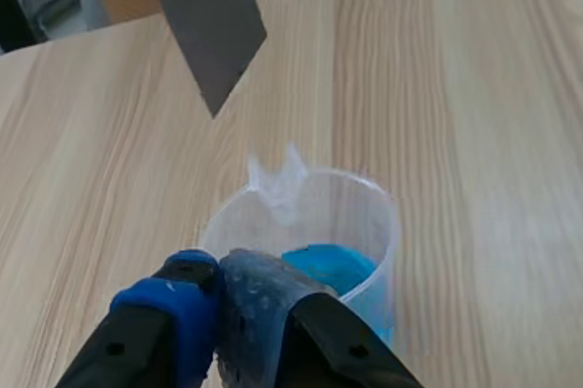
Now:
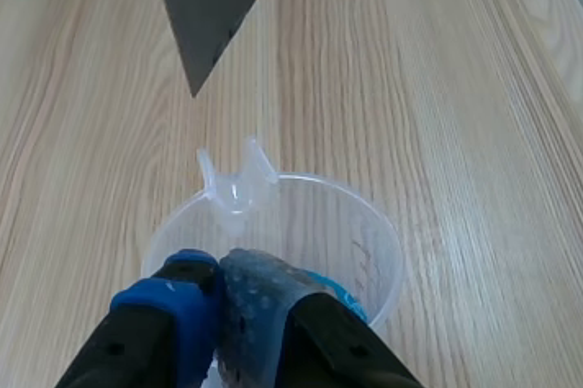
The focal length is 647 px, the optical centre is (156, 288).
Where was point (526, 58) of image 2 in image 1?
[559, 53]
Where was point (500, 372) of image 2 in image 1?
[509, 325]
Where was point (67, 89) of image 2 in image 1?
[152, 110]
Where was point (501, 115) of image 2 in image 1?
[531, 107]
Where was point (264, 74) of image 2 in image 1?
[320, 85]
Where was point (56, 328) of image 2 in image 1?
hidden
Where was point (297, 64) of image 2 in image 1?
[349, 75]
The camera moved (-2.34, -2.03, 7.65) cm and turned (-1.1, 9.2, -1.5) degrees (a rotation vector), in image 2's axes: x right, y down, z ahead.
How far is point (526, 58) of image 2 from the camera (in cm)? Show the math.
Same point in image 1: (559, 53)
Lens distortion: too large to triangulate
Depth ≈ 40.7 cm
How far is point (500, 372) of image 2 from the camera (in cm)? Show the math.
Same point in image 1: (509, 325)
Lens distortion: small
With the camera's turn undone = (509, 325) rotated by (1.1, -9.2, 1.5) degrees = (383, 318)
Disparity in x = 383 - 500 = -117 px
Pixels from centre = 383 - 156 = 227 px
Depth = (focal length * move right - pixels from centre * move ahead) / disparity = (647 * (-2.34) - 227 * 7.65) / (-117) = (-1513.98 - 1736.55) / (-117) = -3250.53 / (-117) = 27.8 cm
